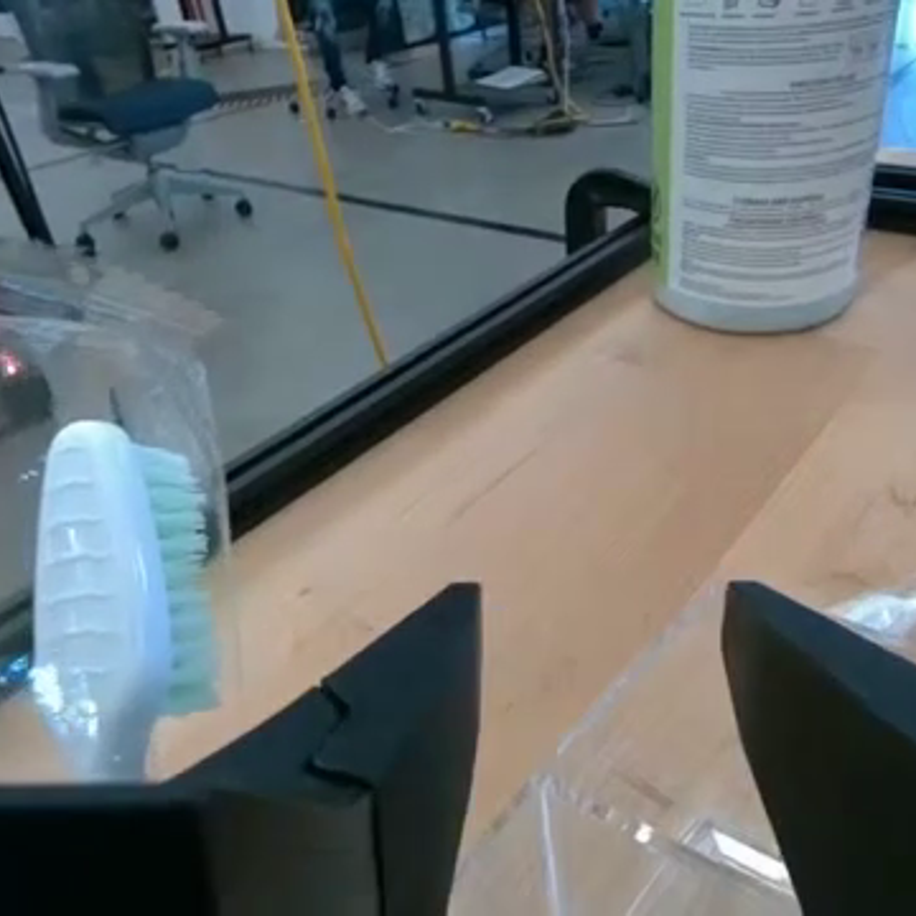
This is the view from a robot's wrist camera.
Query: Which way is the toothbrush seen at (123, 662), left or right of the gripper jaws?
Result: Left!
